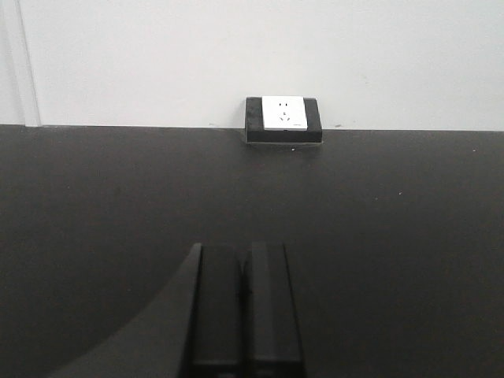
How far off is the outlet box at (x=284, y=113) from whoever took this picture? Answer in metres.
0.76 metres
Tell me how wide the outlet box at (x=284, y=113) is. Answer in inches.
3 inches
